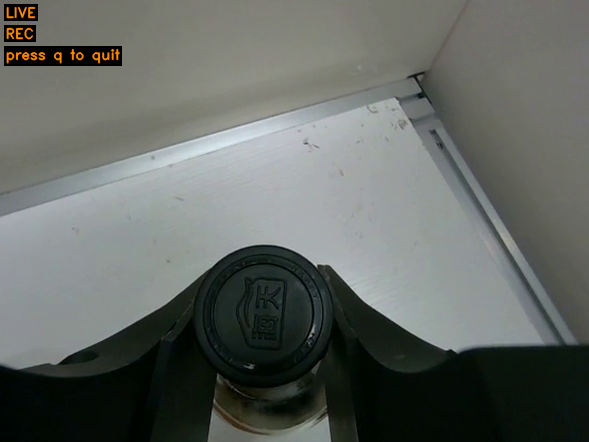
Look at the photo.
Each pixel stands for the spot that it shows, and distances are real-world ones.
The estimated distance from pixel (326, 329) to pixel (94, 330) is 0.28 m.
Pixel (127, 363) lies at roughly 0.07 m from the camera.
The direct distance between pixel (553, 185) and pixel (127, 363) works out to 0.41 m.
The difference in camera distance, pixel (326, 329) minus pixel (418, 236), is -0.28 m.
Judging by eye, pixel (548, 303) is 0.38 m from the camera.
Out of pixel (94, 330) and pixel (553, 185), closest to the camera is pixel (94, 330).
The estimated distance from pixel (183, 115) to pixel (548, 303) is 0.37 m.
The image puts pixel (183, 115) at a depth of 0.37 m.
